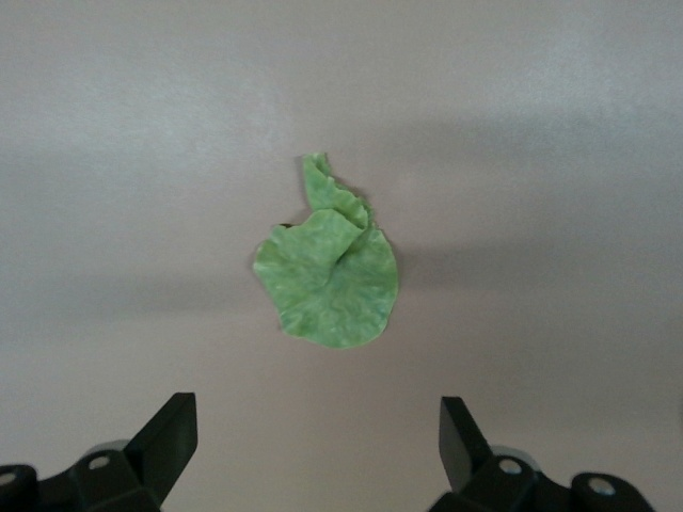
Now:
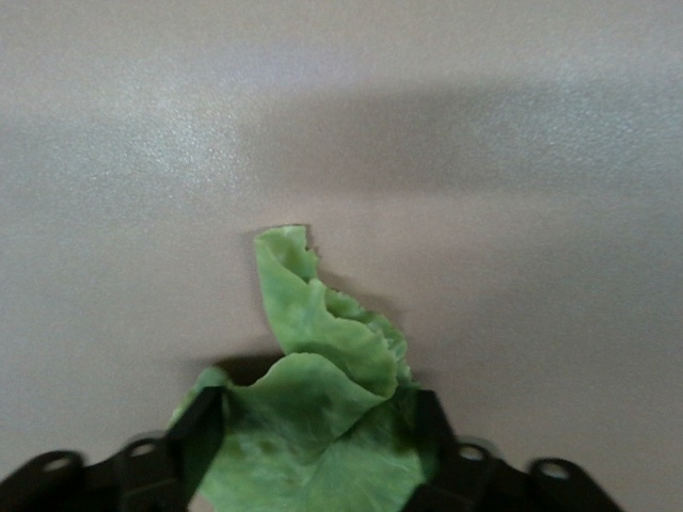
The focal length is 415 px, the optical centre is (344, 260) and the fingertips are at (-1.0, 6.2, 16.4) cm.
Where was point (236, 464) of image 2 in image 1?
[289, 273]
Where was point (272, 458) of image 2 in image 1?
[307, 271]
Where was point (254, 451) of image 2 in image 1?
[300, 264]
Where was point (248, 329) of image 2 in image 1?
[296, 206]
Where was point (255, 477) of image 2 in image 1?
[299, 281]
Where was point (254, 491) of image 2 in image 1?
[298, 289]
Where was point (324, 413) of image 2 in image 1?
[335, 239]
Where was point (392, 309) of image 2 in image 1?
[365, 194]
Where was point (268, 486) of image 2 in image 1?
[305, 286]
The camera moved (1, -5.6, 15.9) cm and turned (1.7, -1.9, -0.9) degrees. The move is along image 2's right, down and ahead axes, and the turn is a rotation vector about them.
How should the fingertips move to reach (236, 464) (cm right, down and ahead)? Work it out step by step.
In image 1: (289, 273)
Lens distortion: small
With the camera's turn undone = (289, 273) rotated by (-1.7, 1.9, 0.9) degrees = (303, 285)
Disparity in y = 285 − 464 = -179 px
Pixels from centre = 285 − 260 = 25 px
Depth = (focal length × move down − pixels from centre × move ahead) ÷ disparity = (415 × (-5.6) − 25 × 15.9) ÷ (-179) = (-2324 − 397.5) ÷ (-179) = -2721.5 ÷ (-179) = 15.2 cm
Right of the camera = (x − centre x) × depth ÷ focal length = (236 − 344) × 15.2 ÷ 415 = -4.0 cm
Down from the camera = (y − centre y) × depth ÷ focal length = (464 − 260) × 15.2 ÷ 415 = 7.5 cm
From the fingertips = (right, down, depth) − fingertips = (-4.0, 7.5, 15.2) − (-1.0, 6.2, 16.4) = (-3.0, 1.3, -1.2) cm
If I closed now, would that point be between the fingertips? maybe
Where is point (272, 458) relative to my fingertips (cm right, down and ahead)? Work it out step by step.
In image 1: (307, 271)
Lens distortion: small
With the camera's turn undone = (307, 271) rotated by (-1.7, 1.9, 0.9) degrees = (321, 283)
Disparity in y = 283 − 458 = -175 px
Pixels from centre = 283 − 260 = 23 px
Depth = (focal length × move down − pixels from centre × move ahead) ÷ disparity = (415 × (-5.6) − 23 × 15.9) ÷ (-175) = (-2324 − 365.7) ÷ (-175) = -2689.7 ÷ (-175) = 15.4 cm
Right of the camera = (x − centre x) × depth ÷ focal length = (272 − 344) × 15.4 ÷ 415 = -2.7 cm
Down from the camera = (y − centre y) × depth ÷ focal length = (458 − 260) × 15.4 ÷ 415 = 7.3 cm
From the fingertips = (right, down, depth) − fingertips = (-2.7, 7.3, 15.4) − (-1.0, 6.2, 16.4) = (-1.7, 1.1, -1.0) cm
If I closed now, would that point be between the fingertips? maybe
